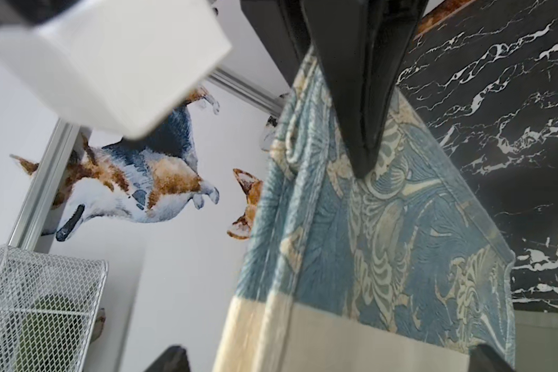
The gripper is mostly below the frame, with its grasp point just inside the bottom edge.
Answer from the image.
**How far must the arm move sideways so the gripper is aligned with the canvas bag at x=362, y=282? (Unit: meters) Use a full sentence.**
The off-center distance of the canvas bag at x=362, y=282 from the gripper centerline is 0.011 metres right.

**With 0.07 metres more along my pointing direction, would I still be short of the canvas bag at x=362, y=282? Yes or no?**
No.

